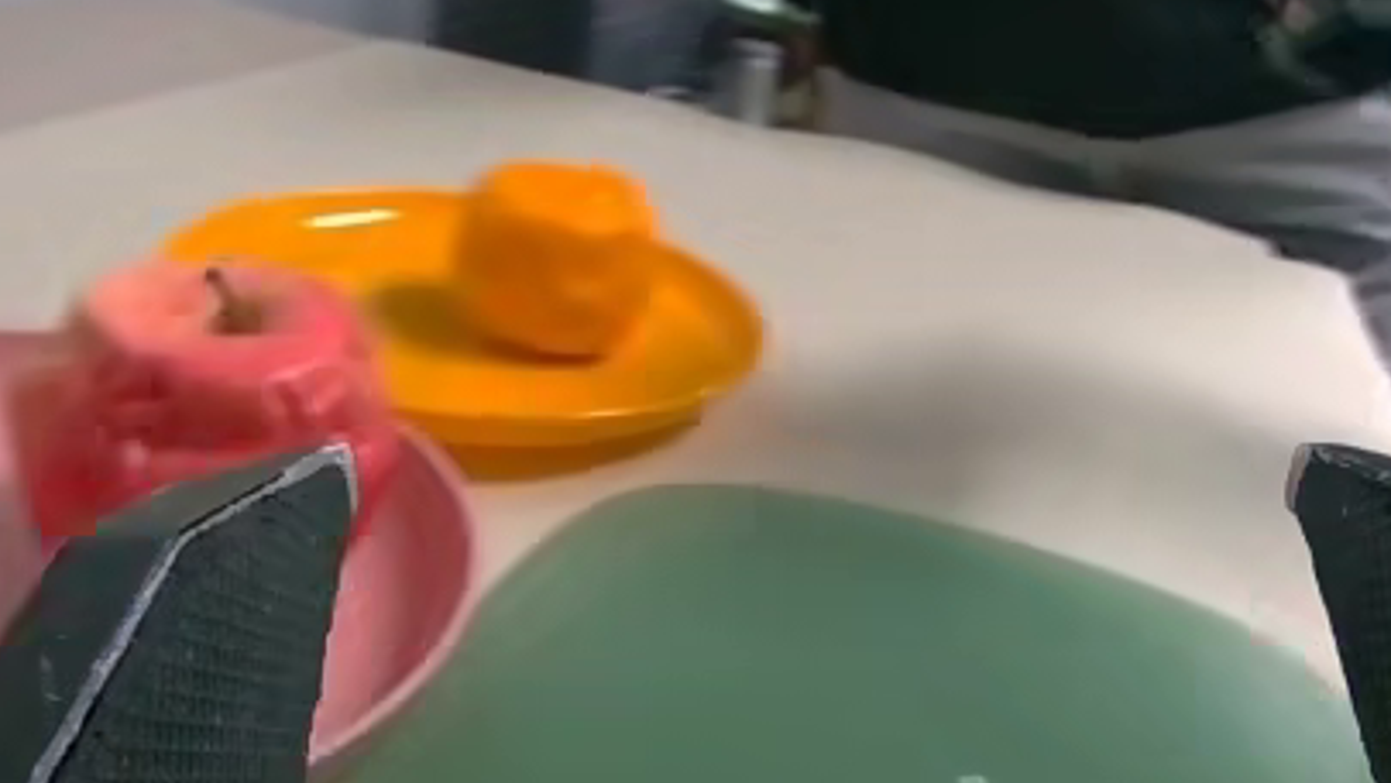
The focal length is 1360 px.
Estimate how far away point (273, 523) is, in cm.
8.7
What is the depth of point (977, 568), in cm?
36.7
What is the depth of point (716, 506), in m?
0.376
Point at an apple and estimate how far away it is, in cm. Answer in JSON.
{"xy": [187, 372], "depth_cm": 26.3}
